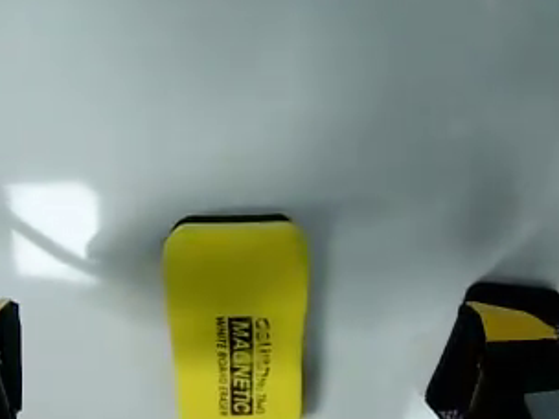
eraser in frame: Yes
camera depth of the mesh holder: Not in frame
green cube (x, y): Not found
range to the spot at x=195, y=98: 144 mm
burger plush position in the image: Not in frame
